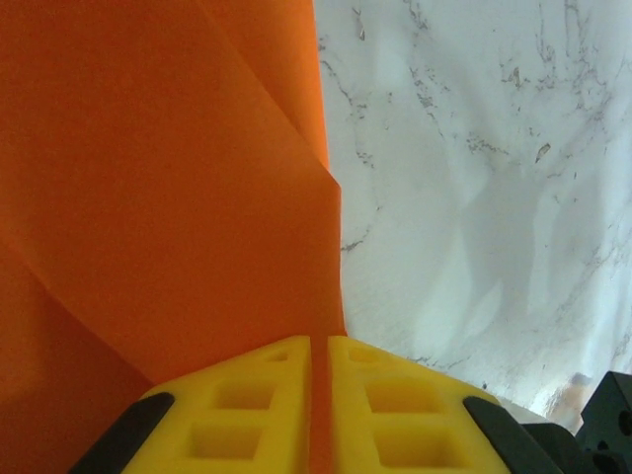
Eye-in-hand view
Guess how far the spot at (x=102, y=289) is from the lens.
60 millimeters from the camera.
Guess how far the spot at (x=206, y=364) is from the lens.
74 millimeters from the camera.
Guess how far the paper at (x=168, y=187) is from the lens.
63 millimeters from the camera.
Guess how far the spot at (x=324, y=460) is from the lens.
99 millimeters from the camera.
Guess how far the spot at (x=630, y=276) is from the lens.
340 millimeters from the camera.
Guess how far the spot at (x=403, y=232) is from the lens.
111 millimeters from the camera.
